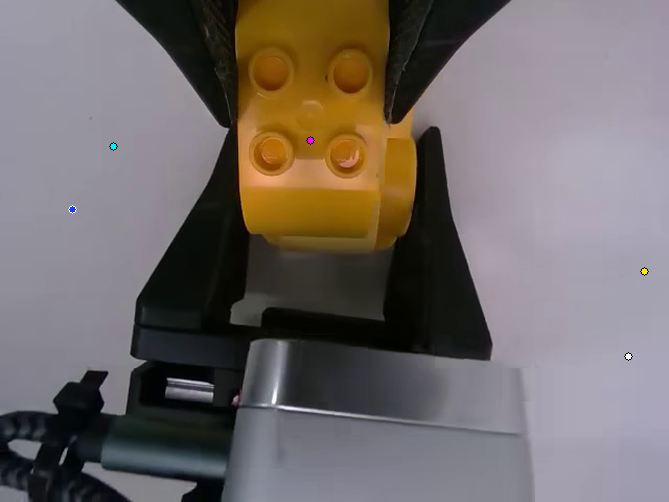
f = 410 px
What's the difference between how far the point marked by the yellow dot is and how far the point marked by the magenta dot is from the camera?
It's 85 mm deeper.
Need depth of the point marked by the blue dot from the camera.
About 172 mm from the camera.
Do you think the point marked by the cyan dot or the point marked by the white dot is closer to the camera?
The point marked by the cyan dot is the nearer one.
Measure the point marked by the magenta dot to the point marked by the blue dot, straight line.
That's roughly 134 mm.
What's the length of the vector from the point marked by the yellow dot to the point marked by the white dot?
Straight line: 46 mm.
